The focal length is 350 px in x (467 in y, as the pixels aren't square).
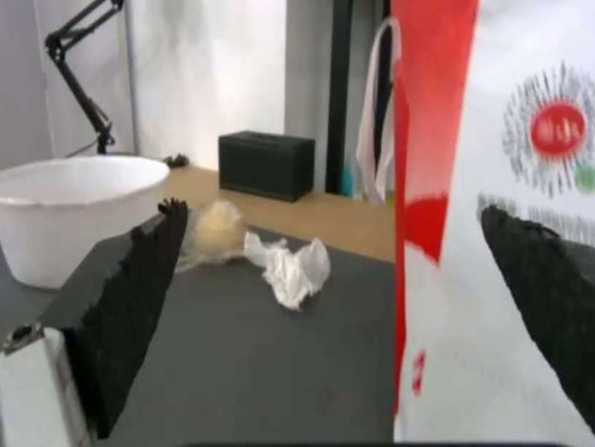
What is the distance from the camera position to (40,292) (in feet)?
1.46

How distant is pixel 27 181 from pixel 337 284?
47.3 cm

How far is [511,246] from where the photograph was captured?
10.5cm

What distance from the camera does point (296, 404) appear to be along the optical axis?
317mm

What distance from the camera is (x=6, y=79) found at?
1102 mm

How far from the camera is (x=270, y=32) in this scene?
34.37 inches

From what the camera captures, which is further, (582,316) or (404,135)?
(404,135)

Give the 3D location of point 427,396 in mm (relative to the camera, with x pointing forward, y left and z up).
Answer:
(221, -82, -81)

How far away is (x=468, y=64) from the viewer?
0.623 feet

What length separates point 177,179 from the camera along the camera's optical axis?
3.016 ft

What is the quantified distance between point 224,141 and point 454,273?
28.52 inches

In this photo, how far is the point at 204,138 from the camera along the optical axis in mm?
1030

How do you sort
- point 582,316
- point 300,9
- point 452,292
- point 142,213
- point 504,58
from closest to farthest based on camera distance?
point 582,316 → point 504,58 → point 452,292 → point 142,213 → point 300,9

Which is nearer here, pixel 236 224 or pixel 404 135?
pixel 404 135

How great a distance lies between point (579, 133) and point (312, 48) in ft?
2.85

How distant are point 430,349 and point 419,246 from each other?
48 mm

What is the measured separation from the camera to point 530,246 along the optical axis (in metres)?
0.10

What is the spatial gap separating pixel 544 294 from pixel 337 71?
90.9 centimetres

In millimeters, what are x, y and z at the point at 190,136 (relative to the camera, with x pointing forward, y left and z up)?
(1053, 321, 196)

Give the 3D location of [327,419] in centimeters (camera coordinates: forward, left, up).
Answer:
(30.4, -2.6, -12.6)

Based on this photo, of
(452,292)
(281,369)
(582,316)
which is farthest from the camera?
(281,369)

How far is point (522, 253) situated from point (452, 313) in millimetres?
116

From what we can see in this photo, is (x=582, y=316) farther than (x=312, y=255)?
No
